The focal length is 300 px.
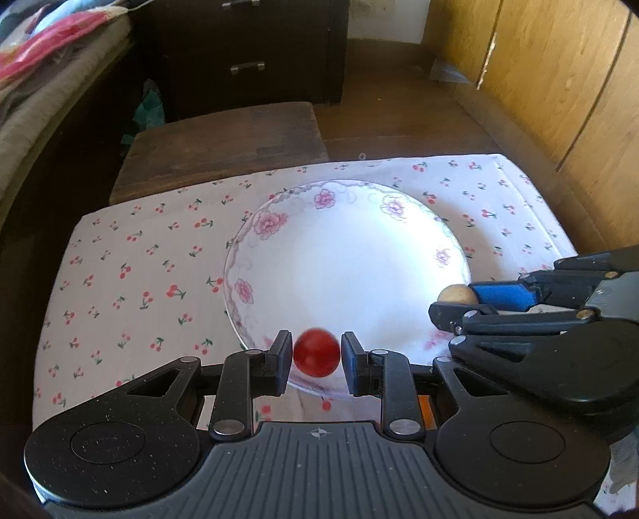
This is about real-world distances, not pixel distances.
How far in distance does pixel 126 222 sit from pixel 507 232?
418 mm

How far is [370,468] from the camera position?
0.048 m

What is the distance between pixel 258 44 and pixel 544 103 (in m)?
0.782

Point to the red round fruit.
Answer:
(316,358)

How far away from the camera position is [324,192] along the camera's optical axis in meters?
0.266

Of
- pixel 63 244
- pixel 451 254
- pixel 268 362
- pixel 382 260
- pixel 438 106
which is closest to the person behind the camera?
pixel 268 362

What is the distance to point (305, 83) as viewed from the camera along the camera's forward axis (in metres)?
0.761

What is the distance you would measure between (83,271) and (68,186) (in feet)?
0.613

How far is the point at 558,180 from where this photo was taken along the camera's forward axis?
1.887 ft

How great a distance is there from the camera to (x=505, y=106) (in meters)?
0.686

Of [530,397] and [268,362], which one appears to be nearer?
[530,397]

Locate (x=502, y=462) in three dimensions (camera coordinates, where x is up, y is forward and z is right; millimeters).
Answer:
(-39, 43, 37)

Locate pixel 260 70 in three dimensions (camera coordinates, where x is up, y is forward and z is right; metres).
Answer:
(0.558, 0.691, -0.163)

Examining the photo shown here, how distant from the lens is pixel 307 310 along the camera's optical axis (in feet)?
0.749

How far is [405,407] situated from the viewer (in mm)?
68

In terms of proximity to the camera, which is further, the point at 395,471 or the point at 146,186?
the point at 146,186

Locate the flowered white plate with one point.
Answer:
(348, 256)

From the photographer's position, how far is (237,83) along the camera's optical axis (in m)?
0.706

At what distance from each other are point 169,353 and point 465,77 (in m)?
1.170
